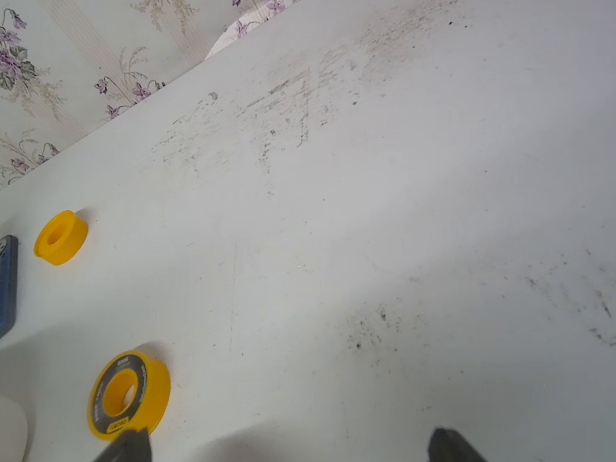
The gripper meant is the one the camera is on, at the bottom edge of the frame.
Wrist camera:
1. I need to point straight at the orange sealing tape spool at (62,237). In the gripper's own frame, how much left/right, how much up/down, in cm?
Left 23.3 centimeters, then down 9.8 centimeters
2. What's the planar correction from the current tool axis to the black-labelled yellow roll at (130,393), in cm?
Left 10.5 centimeters, then down 12.4 centimeters
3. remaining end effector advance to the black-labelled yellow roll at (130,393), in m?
0.126 meters
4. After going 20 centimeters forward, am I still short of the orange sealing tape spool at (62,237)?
Yes
